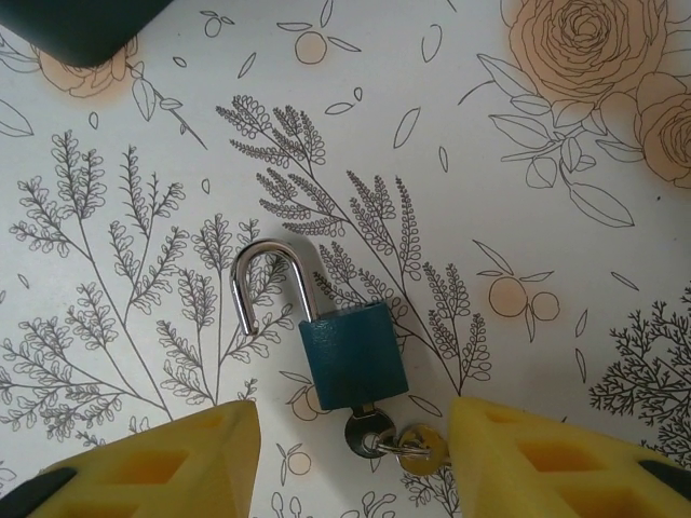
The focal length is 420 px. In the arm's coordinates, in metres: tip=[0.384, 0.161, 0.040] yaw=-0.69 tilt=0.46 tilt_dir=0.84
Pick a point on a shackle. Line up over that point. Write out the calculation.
Shackle: at (262, 247)
Where the gripper would land: (350, 391)
Offset right in the picture ≈ -0.024 m
Offset up in the picture ≈ 0.039 m
Picture right, in the arm's axes = (cos(yaw), sin(yaw)) = (cos(-0.69), sin(-0.69)) = (0.771, -0.637)
Picture up, in the arm's axes = (-sin(yaw), cos(yaw)) = (0.637, 0.771)
Move = offset right × picture right + offset up × picture up = -0.024 × (0.771, -0.637) + 0.039 × (0.637, 0.771) = (0.006, 0.045) m
Goal = tip + move = (0.384, 0.161) + (0.006, 0.045) = (0.390, 0.206) m
Length of the move = √(0.006² + 0.045²) = 0.045 m
Lined up before moving (within 0.02 m)? 0.045 ≥ 0.02, so no
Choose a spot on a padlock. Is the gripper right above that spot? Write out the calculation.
Padlock: at (351, 348)
Where the gripper would land: (350, 391)
Offset right in the picture ≈ 0.000 m
Offset up in the picture ≈ 0.012 m
Picture right, in the arm's axes = (cos(yaw), sin(yaw)) = (cos(-0.69), sin(-0.69)) = (0.771, -0.637)
Picture up, in the arm's axes = (-sin(yaw), cos(yaw)) = (0.637, 0.771)
Move = offset right × picture right + offset up × picture up = 0.000 × (0.771, -0.637) + 0.012 × (0.637, 0.771) = (0.008, 0.009) m
Goal = tip + move = (0.384, 0.161) + (0.008, 0.009) = (0.392, 0.170) m
Length of the move = √(0.008² + 0.009²) = 0.012 m
Lined up (within 0.02 m)? 0.012 < 0.02, so yes
